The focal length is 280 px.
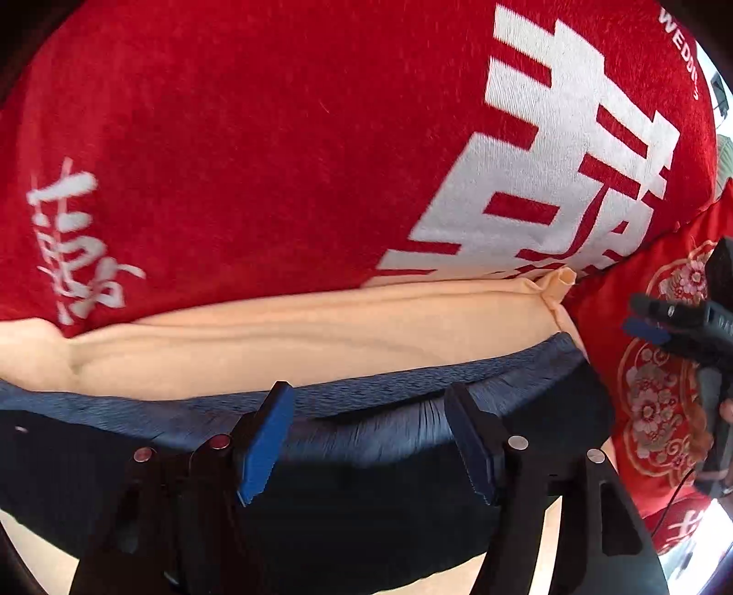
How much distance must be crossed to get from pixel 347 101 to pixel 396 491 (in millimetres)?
199

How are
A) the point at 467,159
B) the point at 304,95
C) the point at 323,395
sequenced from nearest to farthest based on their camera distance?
1. the point at 304,95
2. the point at 467,159
3. the point at 323,395

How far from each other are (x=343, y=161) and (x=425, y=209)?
0.055 metres

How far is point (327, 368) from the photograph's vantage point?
0.177 meters

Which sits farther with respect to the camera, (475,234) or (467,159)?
(475,234)

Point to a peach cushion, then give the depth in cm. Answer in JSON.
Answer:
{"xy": [321, 334], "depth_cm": 18.2}

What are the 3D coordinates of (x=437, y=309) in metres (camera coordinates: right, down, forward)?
(0.050, 0.001, 0.204)

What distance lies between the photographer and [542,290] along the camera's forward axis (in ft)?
0.776

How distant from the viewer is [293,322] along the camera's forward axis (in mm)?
180

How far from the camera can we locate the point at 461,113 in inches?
3.83

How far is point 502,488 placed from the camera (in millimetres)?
61

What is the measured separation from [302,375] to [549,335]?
21.7 centimetres

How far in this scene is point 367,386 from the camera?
6.83 inches

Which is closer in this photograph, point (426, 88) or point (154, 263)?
point (426, 88)

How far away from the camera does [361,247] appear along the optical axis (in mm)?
162

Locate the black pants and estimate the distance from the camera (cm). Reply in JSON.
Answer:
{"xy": [358, 517], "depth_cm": 13.0}

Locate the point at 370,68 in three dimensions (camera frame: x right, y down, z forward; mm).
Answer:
(0, -89, 76)

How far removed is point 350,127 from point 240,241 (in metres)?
0.083

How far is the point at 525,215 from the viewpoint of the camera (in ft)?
0.519
